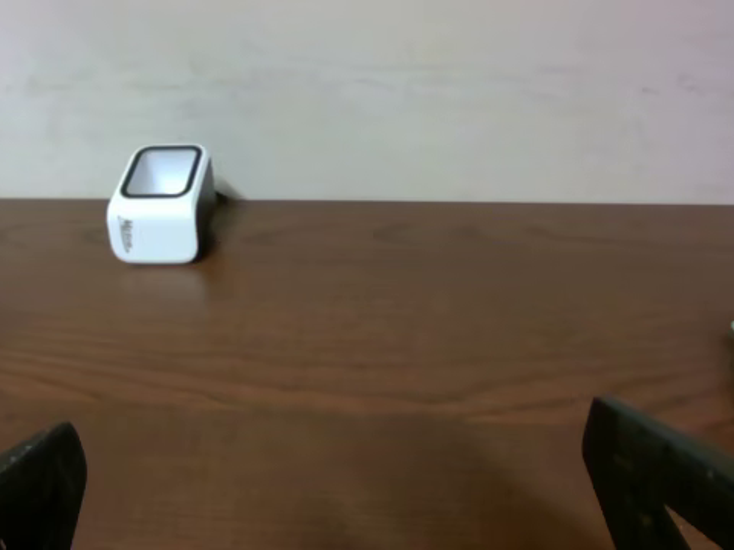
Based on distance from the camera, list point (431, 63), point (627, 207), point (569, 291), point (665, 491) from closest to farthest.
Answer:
point (665, 491)
point (569, 291)
point (431, 63)
point (627, 207)

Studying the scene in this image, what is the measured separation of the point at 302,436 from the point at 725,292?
396mm

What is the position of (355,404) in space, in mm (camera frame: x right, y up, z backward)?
(-8, -87, -333)

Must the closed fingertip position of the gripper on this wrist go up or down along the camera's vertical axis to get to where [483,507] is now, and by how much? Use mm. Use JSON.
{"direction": "down", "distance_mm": 91}

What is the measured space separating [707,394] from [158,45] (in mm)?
574

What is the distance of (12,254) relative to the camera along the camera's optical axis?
490 mm

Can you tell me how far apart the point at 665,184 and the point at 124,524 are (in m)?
0.64

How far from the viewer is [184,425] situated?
309 millimetres

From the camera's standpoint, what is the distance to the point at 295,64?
52.0 cm

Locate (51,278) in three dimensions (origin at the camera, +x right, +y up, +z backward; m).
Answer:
(-0.306, -0.004, -0.452)

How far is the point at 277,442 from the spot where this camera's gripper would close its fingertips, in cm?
22.4

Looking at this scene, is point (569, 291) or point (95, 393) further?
point (569, 291)

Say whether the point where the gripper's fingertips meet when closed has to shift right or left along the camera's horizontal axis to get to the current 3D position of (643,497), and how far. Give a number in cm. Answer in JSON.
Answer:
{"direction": "right", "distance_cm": 5.4}

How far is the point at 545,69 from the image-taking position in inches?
21.00

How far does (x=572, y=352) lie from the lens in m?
0.39

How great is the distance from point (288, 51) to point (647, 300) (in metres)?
0.42

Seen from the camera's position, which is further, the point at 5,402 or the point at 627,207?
the point at 627,207

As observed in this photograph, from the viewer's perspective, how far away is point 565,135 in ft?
1.87

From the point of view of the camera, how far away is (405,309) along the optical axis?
0.43 m

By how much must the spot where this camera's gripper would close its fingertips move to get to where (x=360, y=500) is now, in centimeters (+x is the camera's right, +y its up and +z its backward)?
(0.5, -8.9, -17.8)

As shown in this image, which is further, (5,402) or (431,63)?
(431,63)

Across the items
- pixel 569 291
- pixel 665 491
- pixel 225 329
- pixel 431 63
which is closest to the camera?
pixel 665 491

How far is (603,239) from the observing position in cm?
55.1

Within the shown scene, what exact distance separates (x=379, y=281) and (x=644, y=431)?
15.10 inches

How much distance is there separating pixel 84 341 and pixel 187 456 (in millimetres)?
156

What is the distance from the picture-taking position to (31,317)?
0.40 metres

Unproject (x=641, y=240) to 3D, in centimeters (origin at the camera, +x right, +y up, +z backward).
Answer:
(28.7, 3.6, -54.9)
